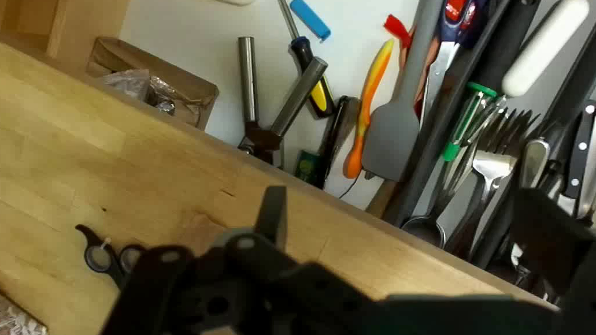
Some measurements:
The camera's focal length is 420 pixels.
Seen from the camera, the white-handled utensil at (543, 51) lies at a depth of 41 cm.
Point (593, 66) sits 40 cm from the camera.
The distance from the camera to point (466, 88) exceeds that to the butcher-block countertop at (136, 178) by 7 cm.
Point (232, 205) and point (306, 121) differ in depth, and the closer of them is point (232, 205).
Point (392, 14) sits 46 cm from the camera.
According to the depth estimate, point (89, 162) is 37 cm from the camera.
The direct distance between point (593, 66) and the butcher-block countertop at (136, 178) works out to 44 cm.
